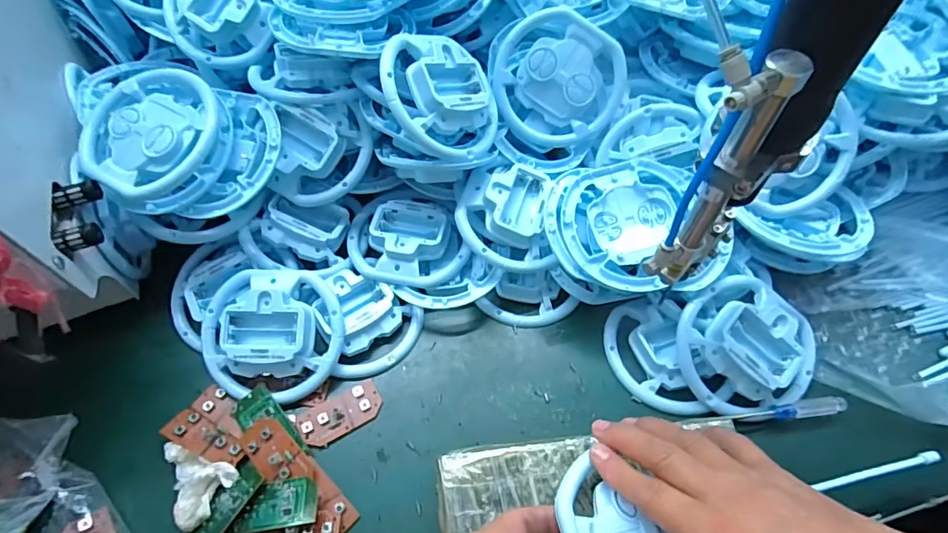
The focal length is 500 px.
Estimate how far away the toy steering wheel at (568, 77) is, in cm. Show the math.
Edge pixels: (559, 5), (559, 148)
Actual span ≈ 11.8 cm
Span in pixels = 148 - 5 = 143 px
Depth = focal length * actual span / span in pixels = 500 * 11.8 / 143 = 41.3 cm
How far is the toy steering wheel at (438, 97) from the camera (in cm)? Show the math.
Edge pixels: (439, 35), (440, 159)
Actual span ≈ 9.1 cm
Span in pixels = sqrt((440 - 439)^2 + (159 - 35)^2) = 124 px
Depth = focal length * actual span / span in pixels = 500 * 9.1 / 124 = 36.7 cm
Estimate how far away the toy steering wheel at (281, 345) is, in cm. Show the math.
Edge pixels: (200, 336), (344, 336)
Actual span ≈ 10.8 cm
Span in pixels = 344 - 200 = 144 px
Depth = focal length * actual span / span in pixels = 500 * 10.8 / 144 = 37.5 cm
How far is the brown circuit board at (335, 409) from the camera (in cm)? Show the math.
Edge pixels: (300, 434), (378, 389)
Actual span ≈ 6.6 cm
Span in pixels = sqrt((378 - 300)^2 + (434 - 389)^2) = 90 px
Depth = focal length * actual span / span in pixels = 500 * 6.6 / 90 = 36.7 cm
